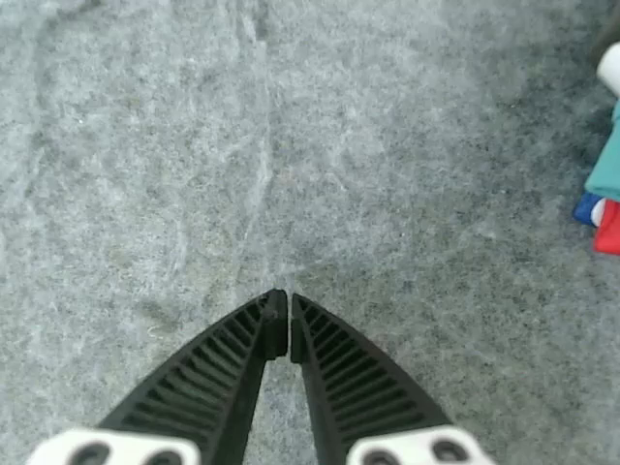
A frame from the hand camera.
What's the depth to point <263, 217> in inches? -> 5.5 in
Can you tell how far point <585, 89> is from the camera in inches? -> 5.5 in
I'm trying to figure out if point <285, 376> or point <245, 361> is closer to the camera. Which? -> point <245, 361>
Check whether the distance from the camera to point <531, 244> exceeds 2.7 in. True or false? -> true
